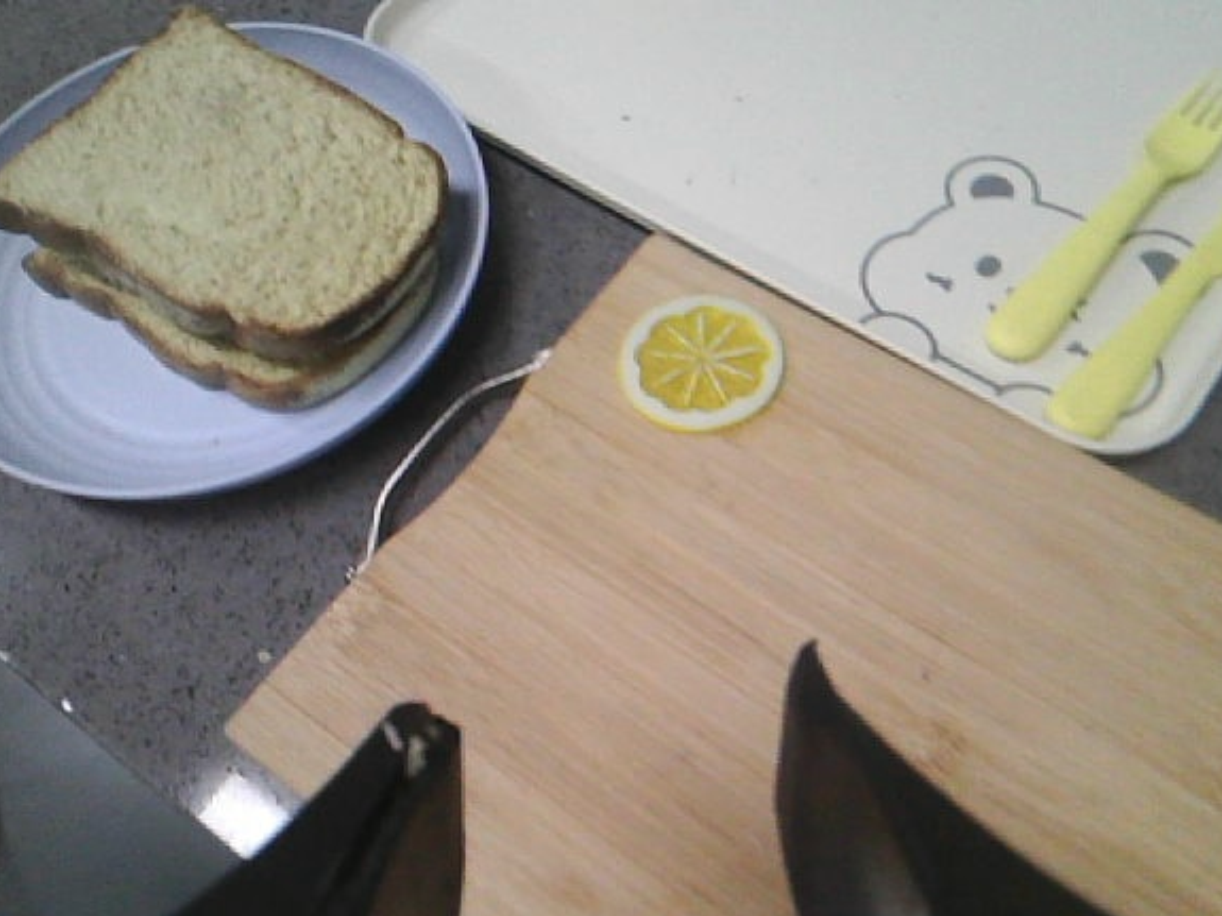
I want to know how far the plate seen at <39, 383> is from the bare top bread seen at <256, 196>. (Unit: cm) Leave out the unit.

12.2

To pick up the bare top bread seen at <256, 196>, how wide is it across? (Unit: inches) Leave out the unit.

5.5

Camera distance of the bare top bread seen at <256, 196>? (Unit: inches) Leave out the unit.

14.8

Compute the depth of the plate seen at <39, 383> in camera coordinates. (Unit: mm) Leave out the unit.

414

